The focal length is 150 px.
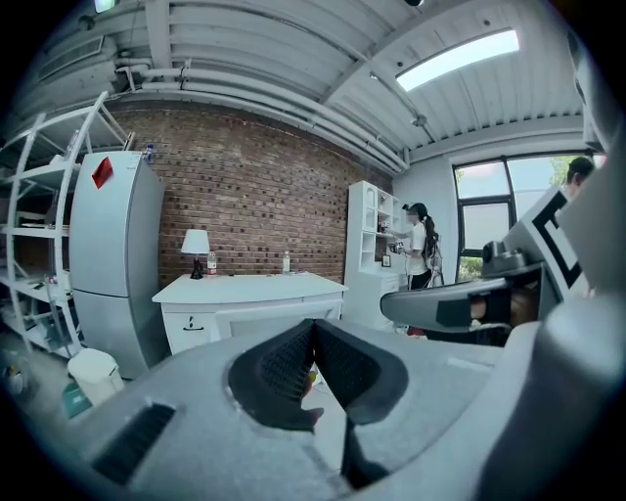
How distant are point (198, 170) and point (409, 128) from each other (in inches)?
113.01

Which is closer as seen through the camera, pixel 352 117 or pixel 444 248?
pixel 352 117

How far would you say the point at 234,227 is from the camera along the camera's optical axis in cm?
132.6

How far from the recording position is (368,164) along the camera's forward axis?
2281 millimetres

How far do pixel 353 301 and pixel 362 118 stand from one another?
2591 mm

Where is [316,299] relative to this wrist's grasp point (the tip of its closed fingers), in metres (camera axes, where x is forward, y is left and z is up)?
(0.884, -0.016, -0.319)

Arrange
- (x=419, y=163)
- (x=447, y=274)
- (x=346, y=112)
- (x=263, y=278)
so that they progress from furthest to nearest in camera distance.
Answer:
(x=419, y=163) → (x=447, y=274) → (x=346, y=112) → (x=263, y=278)

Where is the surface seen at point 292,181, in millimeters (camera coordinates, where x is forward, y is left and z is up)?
(1609, 230, 748)

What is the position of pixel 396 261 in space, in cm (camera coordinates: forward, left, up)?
(232.0, -142.5, -26.0)

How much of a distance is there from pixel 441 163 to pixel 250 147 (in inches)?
115.63

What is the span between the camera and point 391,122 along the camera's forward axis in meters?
1.650

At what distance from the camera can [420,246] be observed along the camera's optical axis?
1452 mm

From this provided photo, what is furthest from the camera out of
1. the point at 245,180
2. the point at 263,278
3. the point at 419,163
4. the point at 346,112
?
the point at 419,163

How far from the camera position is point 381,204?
2.102m

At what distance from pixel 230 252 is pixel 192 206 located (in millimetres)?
566

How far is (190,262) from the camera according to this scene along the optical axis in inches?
44.32

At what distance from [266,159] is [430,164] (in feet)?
8.886

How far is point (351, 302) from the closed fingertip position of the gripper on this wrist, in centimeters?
193.8

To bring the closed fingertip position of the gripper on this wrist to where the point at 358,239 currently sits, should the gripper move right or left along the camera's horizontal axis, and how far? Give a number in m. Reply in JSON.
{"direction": "right", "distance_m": 0.562}

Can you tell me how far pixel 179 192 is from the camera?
1038 mm

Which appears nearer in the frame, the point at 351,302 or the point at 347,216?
the point at 351,302

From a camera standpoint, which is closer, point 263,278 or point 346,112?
point 263,278

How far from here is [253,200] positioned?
1405mm

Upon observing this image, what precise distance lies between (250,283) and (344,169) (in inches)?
76.39

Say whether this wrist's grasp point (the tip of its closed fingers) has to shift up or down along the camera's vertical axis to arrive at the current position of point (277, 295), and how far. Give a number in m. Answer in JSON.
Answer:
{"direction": "down", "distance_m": 0.241}

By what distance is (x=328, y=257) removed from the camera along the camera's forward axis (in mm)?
1906

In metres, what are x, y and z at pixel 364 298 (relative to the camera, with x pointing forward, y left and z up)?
(1.669, -0.617, -0.631)
